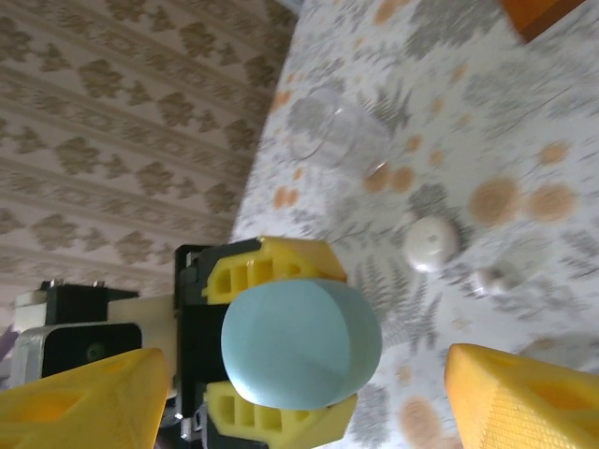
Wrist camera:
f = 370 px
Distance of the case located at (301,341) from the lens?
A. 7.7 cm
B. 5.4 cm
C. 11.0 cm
C

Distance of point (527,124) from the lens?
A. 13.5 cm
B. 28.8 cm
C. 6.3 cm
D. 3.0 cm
B

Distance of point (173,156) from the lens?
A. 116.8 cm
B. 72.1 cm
B

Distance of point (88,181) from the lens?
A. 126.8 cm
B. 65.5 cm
B

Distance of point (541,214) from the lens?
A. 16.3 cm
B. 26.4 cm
B

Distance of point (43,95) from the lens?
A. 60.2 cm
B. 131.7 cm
A

